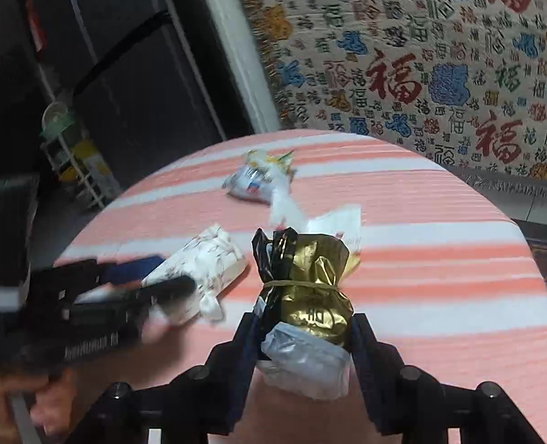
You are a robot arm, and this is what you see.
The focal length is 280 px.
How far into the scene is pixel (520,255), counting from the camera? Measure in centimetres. approx. 16.2 centimetres
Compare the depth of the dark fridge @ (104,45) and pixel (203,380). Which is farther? the dark fridge @ (104,45)
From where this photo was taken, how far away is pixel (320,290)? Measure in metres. approx. 0.125 metres
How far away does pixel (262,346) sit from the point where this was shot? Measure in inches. approx. 4.3 inches
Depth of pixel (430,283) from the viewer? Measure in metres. approx. 0.179 metres
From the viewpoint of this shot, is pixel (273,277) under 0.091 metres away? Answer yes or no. no
